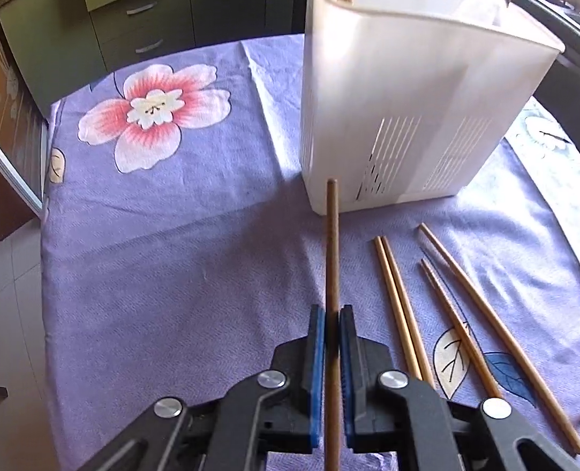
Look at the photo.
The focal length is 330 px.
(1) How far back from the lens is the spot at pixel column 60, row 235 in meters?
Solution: 0.228
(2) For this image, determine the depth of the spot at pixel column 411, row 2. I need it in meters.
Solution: 0.145
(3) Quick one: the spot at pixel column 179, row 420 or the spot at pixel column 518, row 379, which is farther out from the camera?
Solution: spot at pixel column 518, row 379
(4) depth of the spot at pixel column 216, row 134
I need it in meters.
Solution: 0.280
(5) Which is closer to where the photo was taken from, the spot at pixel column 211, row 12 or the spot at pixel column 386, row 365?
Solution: spot at pixel column 386, row 365
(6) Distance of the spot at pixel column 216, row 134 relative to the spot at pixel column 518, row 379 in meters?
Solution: 0.315
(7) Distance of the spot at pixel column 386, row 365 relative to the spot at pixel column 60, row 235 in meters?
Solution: 0.266
